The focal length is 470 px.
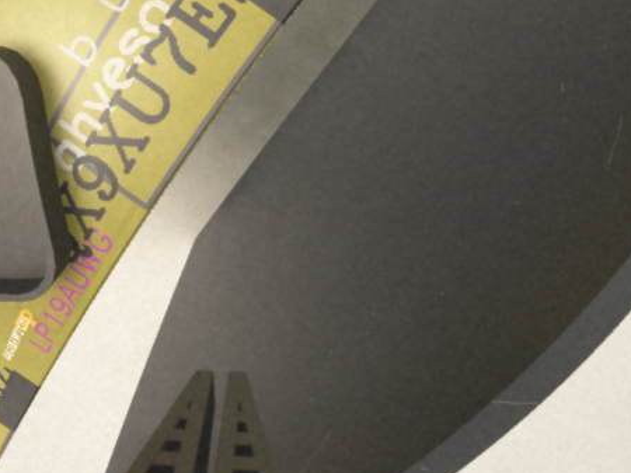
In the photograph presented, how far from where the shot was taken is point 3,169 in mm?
229

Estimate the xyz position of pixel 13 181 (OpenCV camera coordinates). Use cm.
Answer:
(-17.7, -3.0, 23.3)

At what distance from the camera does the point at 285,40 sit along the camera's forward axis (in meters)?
1.000

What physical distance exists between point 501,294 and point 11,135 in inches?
10.28

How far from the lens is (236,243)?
66.8cm

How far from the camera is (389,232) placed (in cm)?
28.2

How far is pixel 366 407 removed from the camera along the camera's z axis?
19.6 centimetres

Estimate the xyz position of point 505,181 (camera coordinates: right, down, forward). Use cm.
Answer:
(8.9, -2.4, 20.6)

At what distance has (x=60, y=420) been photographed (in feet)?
4.706

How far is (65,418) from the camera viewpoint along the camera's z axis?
56.35 inches

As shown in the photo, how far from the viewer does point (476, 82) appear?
29.2 cm

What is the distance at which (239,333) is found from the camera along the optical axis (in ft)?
1.339

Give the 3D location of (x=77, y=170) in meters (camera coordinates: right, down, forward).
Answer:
(-0.133, -0.036, 0.237)

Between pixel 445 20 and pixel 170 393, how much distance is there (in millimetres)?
491

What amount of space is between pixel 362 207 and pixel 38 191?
0.221 meters
